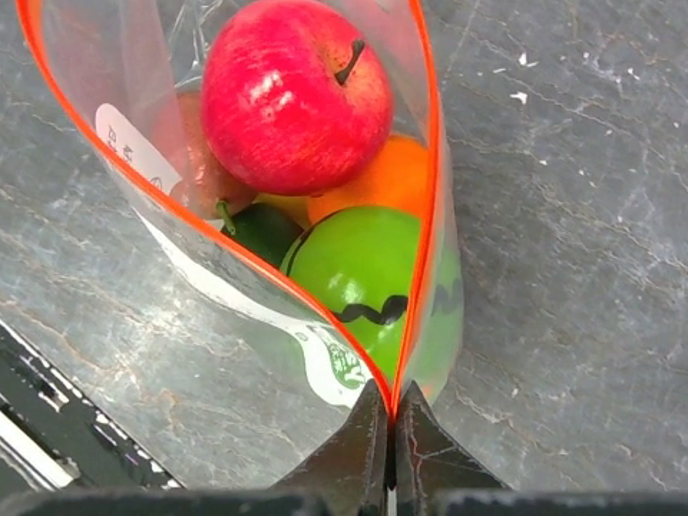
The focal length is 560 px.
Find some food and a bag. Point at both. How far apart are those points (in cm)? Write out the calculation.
Food: pixel (295, 91), depth ~ 19.4 cm
Bag: pixel (350, 295), depth ~ 20.1 cm
Gap in the image plane ~ 7.3 cm
Depth gap = 20.1 - 19.4 = 0.7 cm
Total distance = sqrt(gap in the image plane**2 + depth gap**2) = sqrt(7.3**2 + 0.7**2) = 7.3 cm
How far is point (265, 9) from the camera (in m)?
0.200
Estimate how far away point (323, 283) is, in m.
0.205
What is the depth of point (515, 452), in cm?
38.0
